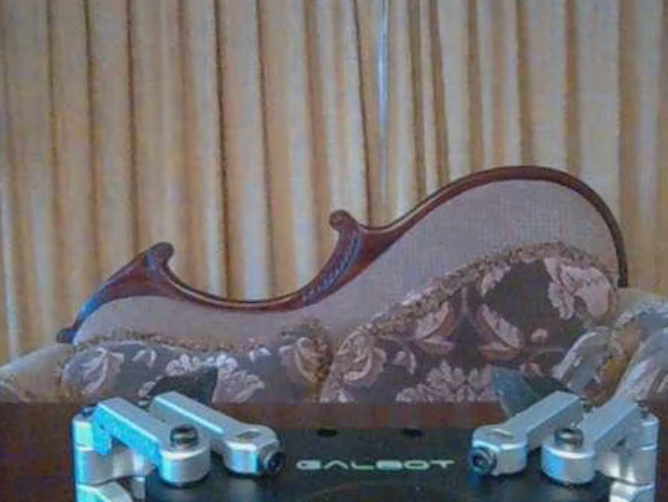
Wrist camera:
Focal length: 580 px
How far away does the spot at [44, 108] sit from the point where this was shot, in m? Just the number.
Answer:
2.30
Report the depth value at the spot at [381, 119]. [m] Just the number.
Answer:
2.19
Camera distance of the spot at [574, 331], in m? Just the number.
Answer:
1.37
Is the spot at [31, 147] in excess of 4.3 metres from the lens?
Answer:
No.
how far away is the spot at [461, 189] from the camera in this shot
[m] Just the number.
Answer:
1.69
